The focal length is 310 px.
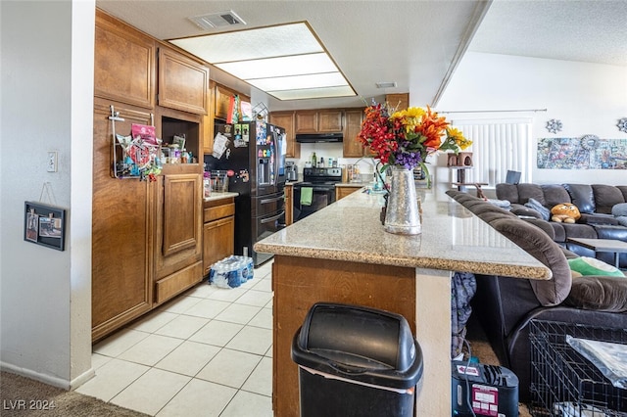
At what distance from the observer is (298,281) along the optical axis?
1.17m

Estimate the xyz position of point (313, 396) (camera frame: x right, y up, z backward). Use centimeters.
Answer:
(0, -55, -89)

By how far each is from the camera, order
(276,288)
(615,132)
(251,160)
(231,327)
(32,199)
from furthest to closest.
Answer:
(615,132) > (251,160) > (231,327) > (32,199) > (276,288)

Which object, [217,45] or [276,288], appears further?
[217,45]

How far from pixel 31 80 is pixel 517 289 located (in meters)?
2.72

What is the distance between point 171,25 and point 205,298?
88.3 inches

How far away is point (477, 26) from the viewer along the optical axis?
2172 mm

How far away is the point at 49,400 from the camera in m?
1.54

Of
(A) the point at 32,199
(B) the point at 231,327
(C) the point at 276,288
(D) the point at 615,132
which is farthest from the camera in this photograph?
(D) the point at 615,132

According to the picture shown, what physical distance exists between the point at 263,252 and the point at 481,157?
5.24 m

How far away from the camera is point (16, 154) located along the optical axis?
68.2 inches

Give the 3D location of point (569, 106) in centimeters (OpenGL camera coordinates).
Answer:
(409, 163, -493)

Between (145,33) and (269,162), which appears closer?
(145,33)

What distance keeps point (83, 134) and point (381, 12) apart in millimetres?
1970

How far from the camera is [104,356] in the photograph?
6.33ft

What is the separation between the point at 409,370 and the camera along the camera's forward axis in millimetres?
811

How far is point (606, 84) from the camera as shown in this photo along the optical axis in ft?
15.7

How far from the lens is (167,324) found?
2361 mm

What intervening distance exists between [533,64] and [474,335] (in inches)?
197

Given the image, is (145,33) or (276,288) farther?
(145,33)

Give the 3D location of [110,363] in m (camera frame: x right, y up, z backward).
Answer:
(-1.22, -0.93, -1.86)

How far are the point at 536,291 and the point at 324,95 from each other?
12.3 ft

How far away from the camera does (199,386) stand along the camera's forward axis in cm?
167
